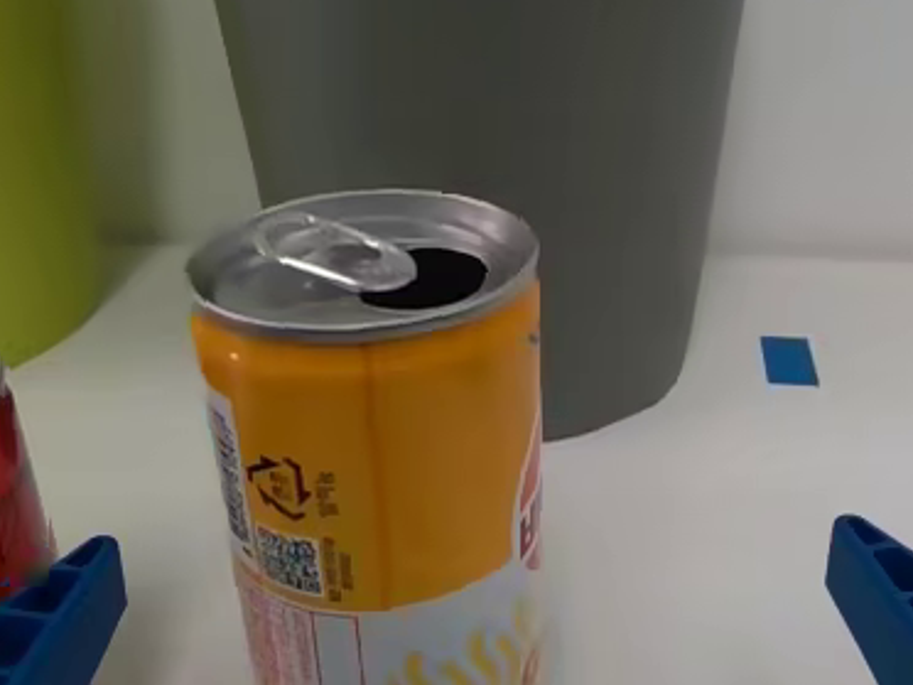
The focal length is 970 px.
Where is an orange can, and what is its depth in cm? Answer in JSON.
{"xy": [371, 411], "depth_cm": 12.5}
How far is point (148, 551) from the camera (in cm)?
28.4
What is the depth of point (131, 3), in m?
0.459
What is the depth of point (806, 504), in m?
0.296
